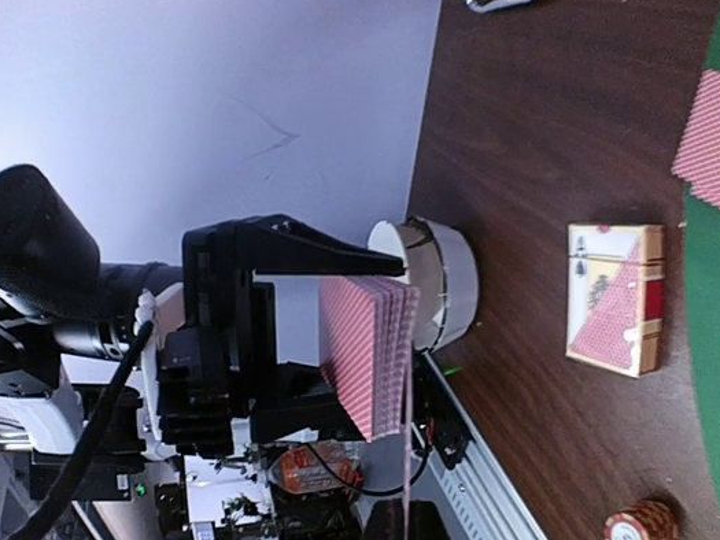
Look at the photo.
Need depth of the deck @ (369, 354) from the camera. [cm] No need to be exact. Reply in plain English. The depth is 18 centimetres.
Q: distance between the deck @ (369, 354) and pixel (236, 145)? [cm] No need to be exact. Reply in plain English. I'd say 44 centimetres.
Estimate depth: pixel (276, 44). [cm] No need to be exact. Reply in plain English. 50 centimetres, roughly.
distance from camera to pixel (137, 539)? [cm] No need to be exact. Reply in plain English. I'd estimate 423 centimetres.
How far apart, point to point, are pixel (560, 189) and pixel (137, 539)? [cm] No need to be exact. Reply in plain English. Straight line: 565 centimetres.
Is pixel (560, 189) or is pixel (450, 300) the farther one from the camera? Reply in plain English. Pixel (450, 300).
